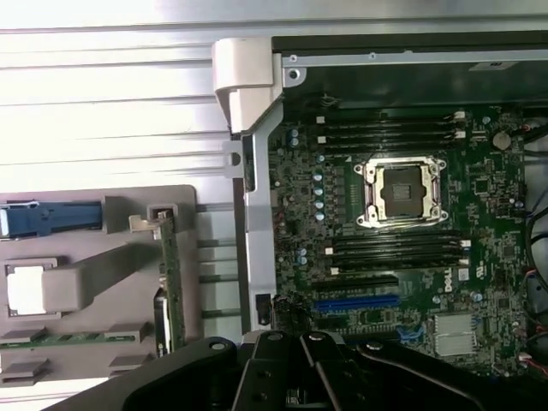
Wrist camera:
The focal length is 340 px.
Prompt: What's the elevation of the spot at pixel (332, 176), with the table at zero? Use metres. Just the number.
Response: 0.016

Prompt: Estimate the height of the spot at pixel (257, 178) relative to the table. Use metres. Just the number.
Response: 0.151

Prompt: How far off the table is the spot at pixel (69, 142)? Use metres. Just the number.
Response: 0.000

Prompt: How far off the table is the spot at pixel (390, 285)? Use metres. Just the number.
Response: 0.018

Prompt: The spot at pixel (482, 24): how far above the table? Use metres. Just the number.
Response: 0.000

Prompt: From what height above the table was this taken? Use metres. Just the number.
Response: 0.375

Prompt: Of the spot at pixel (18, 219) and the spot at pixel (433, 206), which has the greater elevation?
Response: spot at pixel (18, 219)

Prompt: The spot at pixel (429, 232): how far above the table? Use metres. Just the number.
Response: 0.016

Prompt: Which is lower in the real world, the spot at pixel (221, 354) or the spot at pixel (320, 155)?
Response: spot at pixel (320, 155)

